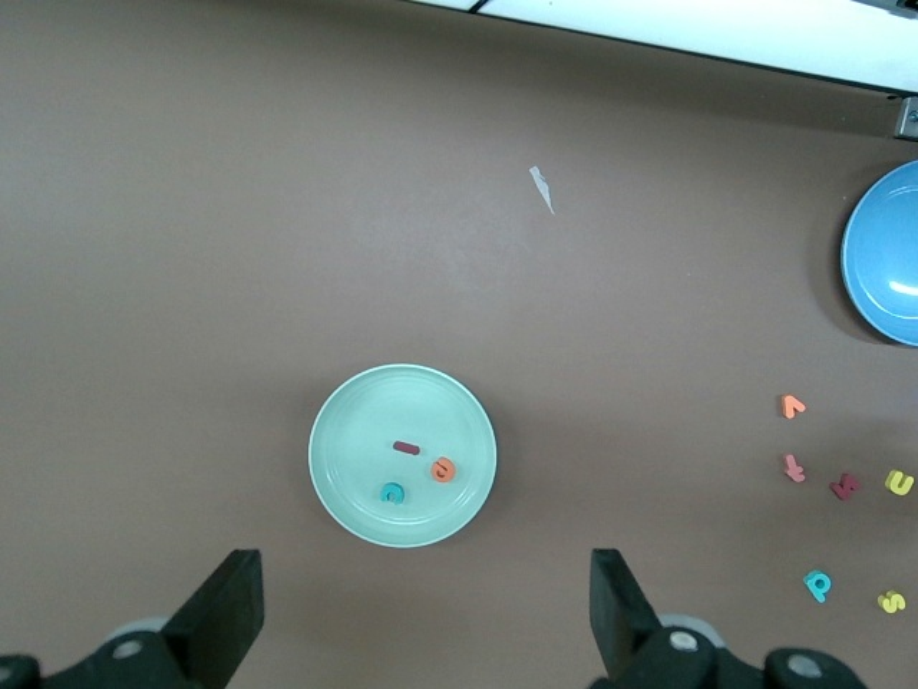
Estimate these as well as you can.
How far ahead of your fingertips is the green plate at (396, 402), counting only the way the gripper faces (millimeters)?
Answer: 433 mm.
Find the left/right offset of the green plate at (396, 402) relative to the tips of the gripper. I need it in millimeters.
Answer: Should be 62 mm left.
